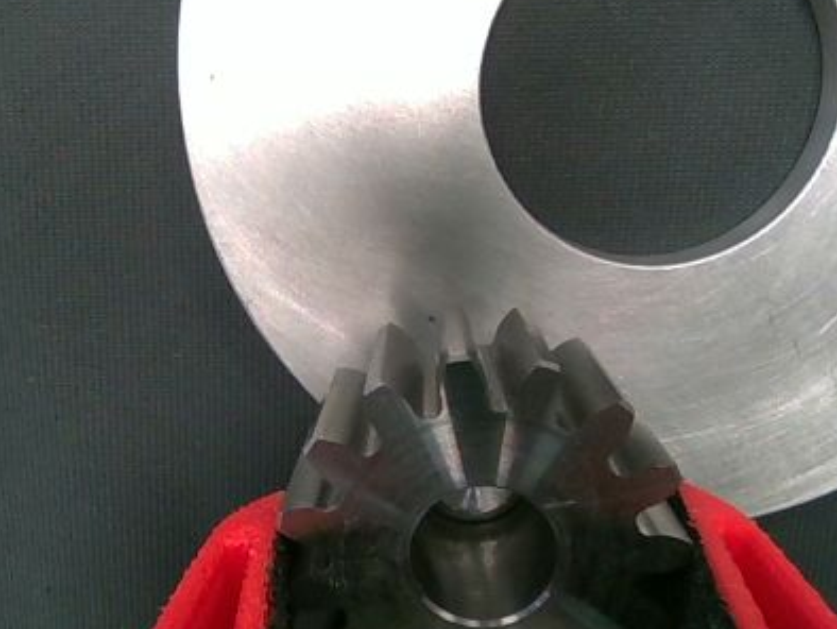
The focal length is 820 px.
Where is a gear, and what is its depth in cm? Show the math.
Position in the image: (421, 498)
Opposite edges: (307, 446), (653, 604)
Span in pixels = sqrt((653 - 307)^2 + (604 - 446)^2) = 380 px
Real span ≈ 3.9 cm
Depth = focal length * real span / span in pixels = 820 * 3.9 / 380 = 8.4 cm
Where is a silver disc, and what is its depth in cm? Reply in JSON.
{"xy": [793, 351], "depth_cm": 12.4}
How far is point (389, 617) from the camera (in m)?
0.084
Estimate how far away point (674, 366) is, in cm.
12.5
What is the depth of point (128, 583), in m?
0.148
